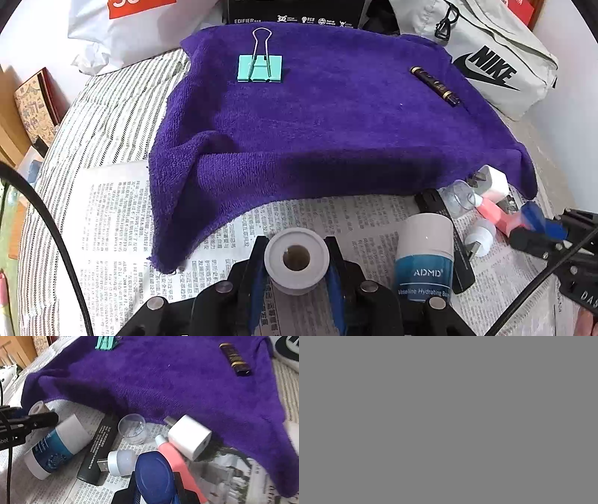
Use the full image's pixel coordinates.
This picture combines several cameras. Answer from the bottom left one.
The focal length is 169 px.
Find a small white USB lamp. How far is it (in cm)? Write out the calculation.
Location: (119, 462)
Endpoints: (117, 450), (117, 476)
Size in pixels = 476 - 450 = 26 px
Actual size ≈ 2.2 cm
Distance from the camera = focal length · actual size / size in pixels = 169 · 2.2 / 26 = 14.3 cm
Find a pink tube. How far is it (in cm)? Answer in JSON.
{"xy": [174, 456], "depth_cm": 14.3}
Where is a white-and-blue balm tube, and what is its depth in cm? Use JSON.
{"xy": [56, 445], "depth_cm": 14.2}
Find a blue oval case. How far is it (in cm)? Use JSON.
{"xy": [154, 480], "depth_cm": 9.8}
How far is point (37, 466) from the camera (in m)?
0.136
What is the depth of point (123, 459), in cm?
13.8
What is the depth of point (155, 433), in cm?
17.2
